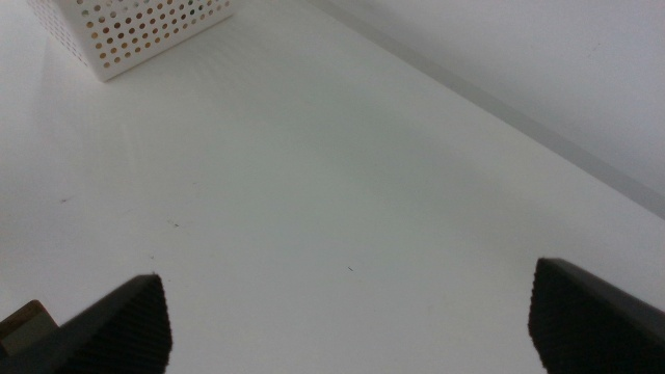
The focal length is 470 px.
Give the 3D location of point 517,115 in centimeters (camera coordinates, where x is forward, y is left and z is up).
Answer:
(69.5, -27.4, 10.4)

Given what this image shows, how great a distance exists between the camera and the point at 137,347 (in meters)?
0.103

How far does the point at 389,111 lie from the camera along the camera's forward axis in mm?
635

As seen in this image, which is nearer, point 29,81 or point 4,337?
point 4,337

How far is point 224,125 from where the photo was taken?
608 millimetres

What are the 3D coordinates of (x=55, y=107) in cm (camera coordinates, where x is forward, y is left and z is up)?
(61.3, 35.9, 10.2)

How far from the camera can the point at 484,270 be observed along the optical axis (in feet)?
1.693

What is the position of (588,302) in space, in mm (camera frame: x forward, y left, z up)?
(94, -51, -23)

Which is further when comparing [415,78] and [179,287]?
[415,78]

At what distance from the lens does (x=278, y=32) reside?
706 mm

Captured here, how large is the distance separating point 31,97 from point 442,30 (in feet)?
1.888

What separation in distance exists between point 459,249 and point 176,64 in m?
0.455

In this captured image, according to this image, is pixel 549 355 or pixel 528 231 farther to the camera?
pixel 528 231

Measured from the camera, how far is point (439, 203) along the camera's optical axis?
0.565 metres

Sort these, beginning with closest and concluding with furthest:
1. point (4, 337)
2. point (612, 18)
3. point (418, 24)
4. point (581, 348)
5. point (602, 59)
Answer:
point (581, 348) → point (4, 337) → point (612, 18) → point (602, 59) → point (418, 24)

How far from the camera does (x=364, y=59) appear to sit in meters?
0.685

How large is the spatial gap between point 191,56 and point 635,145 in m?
0.601

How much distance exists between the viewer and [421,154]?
603 millimetres

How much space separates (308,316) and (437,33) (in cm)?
46.7

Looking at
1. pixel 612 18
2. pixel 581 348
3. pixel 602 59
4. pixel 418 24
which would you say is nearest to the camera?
pixel 581 348

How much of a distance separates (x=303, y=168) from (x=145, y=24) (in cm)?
29.5

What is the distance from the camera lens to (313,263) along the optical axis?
510 millimetres
